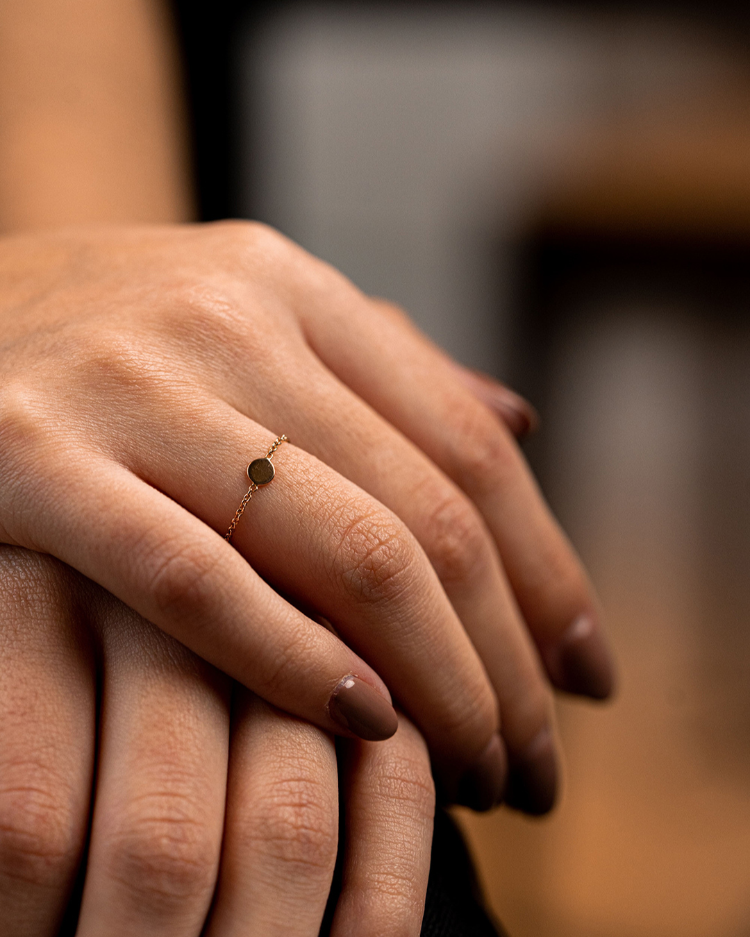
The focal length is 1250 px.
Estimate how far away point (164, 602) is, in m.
0.162
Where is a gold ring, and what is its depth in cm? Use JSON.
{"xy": [257, 479], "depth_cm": 17.5}
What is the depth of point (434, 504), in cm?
19.7
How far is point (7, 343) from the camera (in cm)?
18.2
